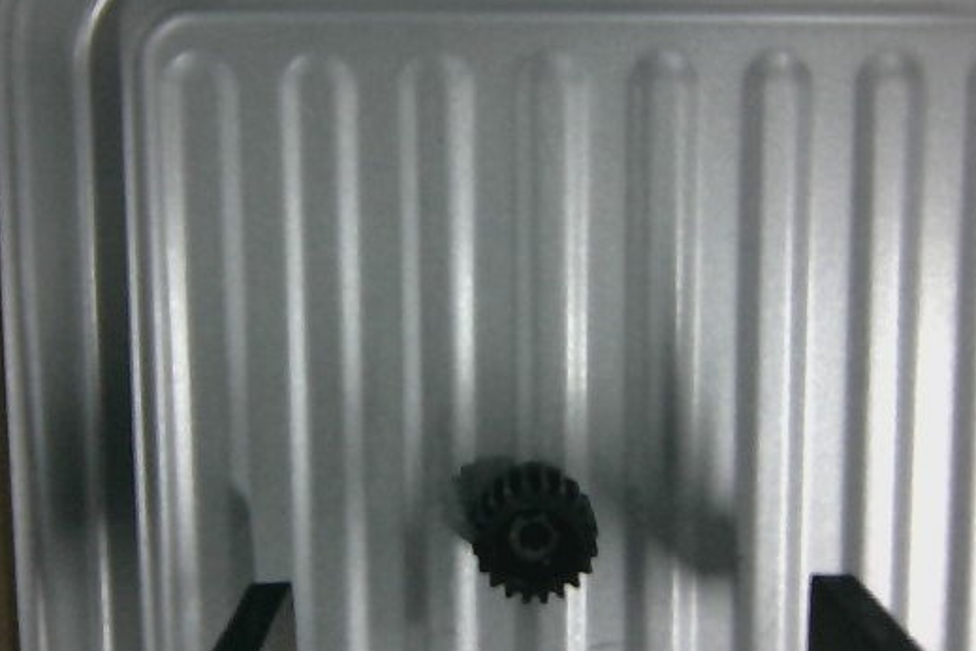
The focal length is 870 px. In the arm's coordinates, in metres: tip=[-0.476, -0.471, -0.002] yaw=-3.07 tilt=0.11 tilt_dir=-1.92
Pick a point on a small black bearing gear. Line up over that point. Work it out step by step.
Small black bearing gear: pixel (529, 533)
Where the gripper would land: (544, 596)
Offset right in the picture ~ -0.004 m
Offset up in the picture ~ 0.014 m
Picture right, in the arm's axes = (cos(yaw), sin(yaw)) = (cos(-3.07), sin(-3.07)) = (-0.997, -0.072)
Picture up, in the arm's axes = (-sin(yaw), cos(yaw)) = (0.072, -0.997)
Move = offset right * picture right + offset up * picture up = -0.004 * (-0.997, -0.072) + 0.014 * (0.072, -0.997) = (0.005, -0.014) m
Goal = tip + move = (-0.476, -0.471) + (0.005, -0.014) = (-0.471, -0.485) m
Distance to move = sqrt(0.005**2 + (-0.014)**2) = 0.015 m
Already lined up (within 0.02 m)? 0.015 < 0.02, so yes
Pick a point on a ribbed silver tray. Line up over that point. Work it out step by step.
Ribbed silver tray: pixel (55, 211)
Where the gripper would land: (544, 596)
Offset right in the picture ~ -0.084 m
Offset up in the picture ~ 0.072 m
Picture right, in the arm's axes = (cos(yaw), sin(yaw)) = (cos(-3.07), sin(-3.07)) = (-0.997, -0.072)
Picture up, in the arm's axes = (-sin(yaw), cos(yaw)) = (0.072, -0.997)
Move = offset right * picture right + offset up * picture up = -0.084 * (-0.997, -0.072) + 0.072 * (0.072, -0.997) = (0.089, -0.066) m
Goal = tip + move = (-0.476, -0.471) + (0.089, -0.066) = (-0.387, -0.537) m
Distance to move = sqrt(0.089**2 + (-0.066)**2) = 0.111 m
Already lined up (within 0.02 m)? 0.111 >= 0.02, so no
